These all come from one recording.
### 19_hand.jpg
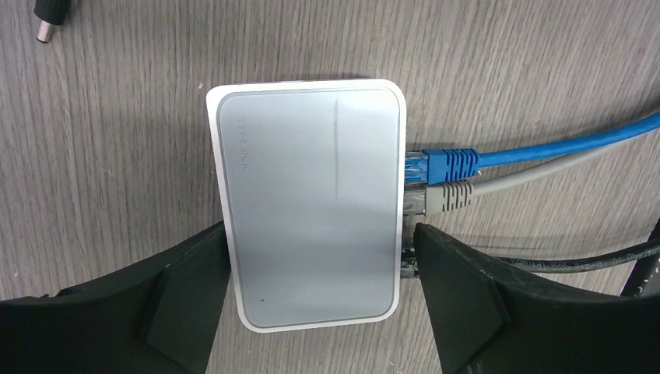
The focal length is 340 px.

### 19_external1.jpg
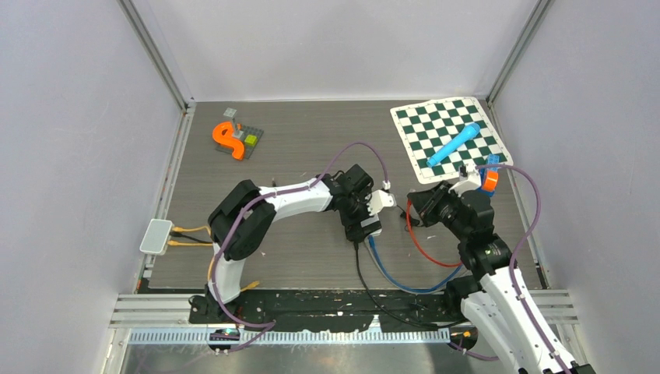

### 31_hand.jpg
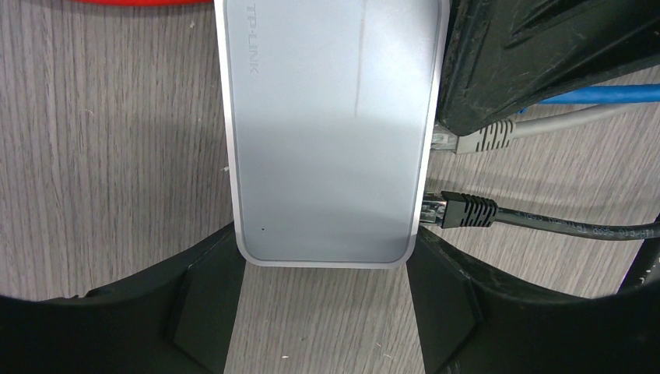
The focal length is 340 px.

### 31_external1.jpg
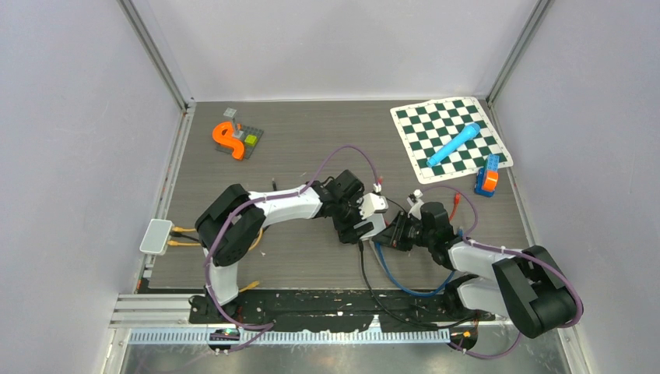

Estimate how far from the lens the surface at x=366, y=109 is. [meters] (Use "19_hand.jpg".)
0.118 m

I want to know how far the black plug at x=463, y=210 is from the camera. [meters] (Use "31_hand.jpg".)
0.134 m

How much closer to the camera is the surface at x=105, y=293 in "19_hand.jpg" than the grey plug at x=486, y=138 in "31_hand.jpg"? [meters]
0.060 m

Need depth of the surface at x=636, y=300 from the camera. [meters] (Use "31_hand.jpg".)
0.040 m

